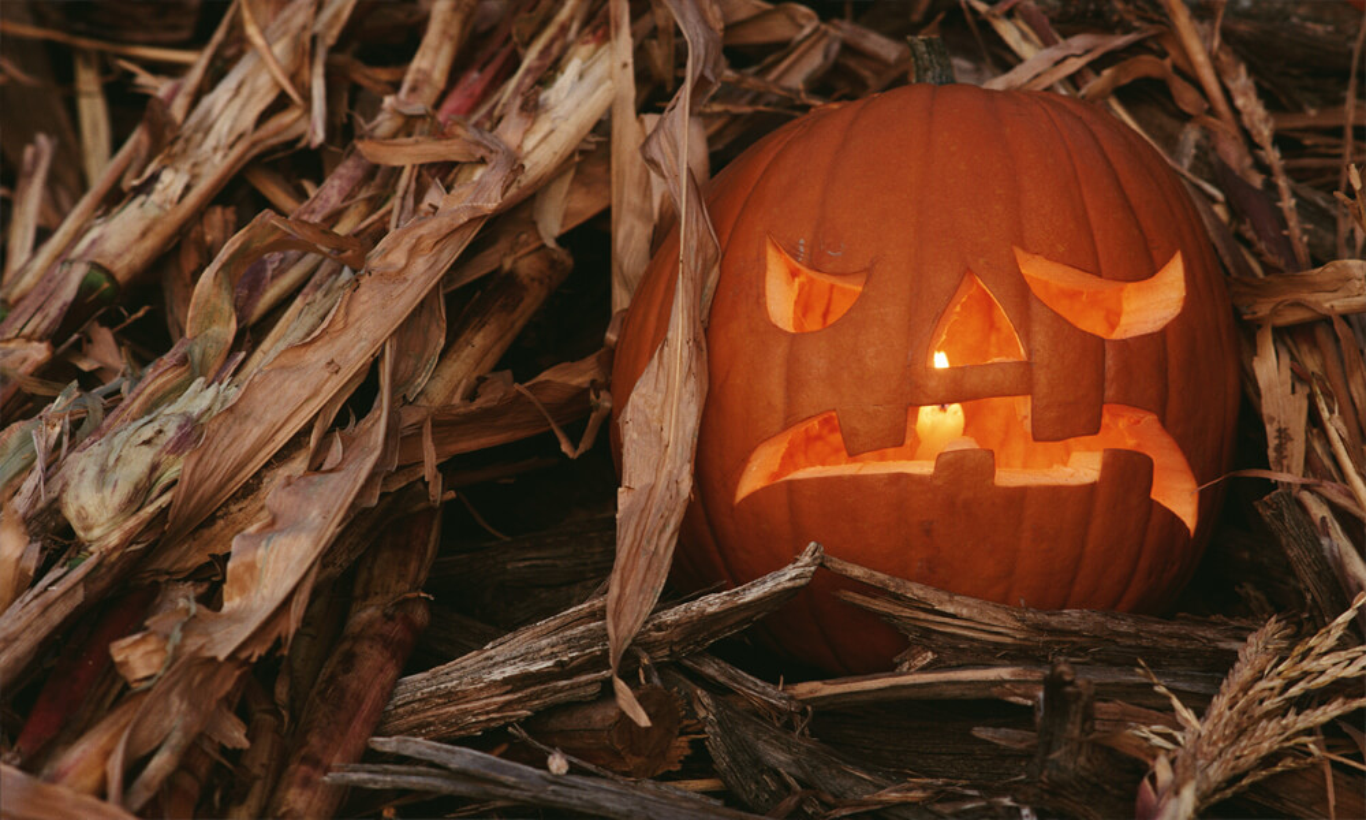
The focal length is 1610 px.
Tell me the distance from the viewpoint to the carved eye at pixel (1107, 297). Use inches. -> 31.0 inches
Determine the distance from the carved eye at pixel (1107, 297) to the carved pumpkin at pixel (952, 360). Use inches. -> 3.3 inches
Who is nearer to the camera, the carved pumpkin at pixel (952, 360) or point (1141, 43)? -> the carved pumpkin at pixel (952, 360)
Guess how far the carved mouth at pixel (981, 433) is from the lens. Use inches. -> 30.5 inches
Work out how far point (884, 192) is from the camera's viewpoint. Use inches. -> 30.5 inches
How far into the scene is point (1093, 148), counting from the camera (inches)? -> 31.5 inches
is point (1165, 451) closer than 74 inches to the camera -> yep
